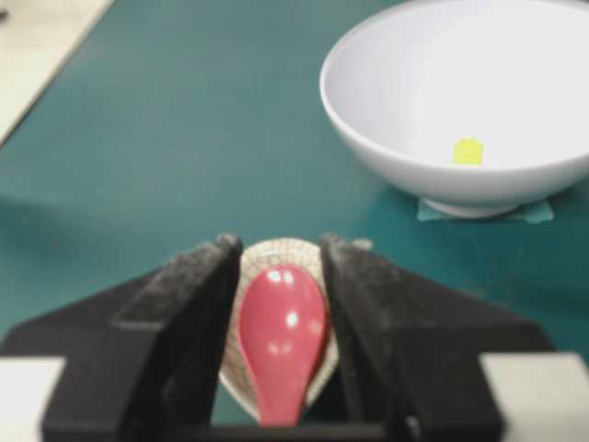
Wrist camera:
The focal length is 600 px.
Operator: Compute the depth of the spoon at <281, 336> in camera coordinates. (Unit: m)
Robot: 0.264 metres
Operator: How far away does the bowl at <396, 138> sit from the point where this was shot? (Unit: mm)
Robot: 344 millimetres
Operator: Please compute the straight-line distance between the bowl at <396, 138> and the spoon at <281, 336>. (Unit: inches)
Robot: 5.6 inches
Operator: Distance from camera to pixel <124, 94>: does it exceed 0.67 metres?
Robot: no
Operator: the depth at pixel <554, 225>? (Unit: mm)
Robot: 305 millimetres
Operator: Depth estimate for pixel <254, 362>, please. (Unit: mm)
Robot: 254 millimetres
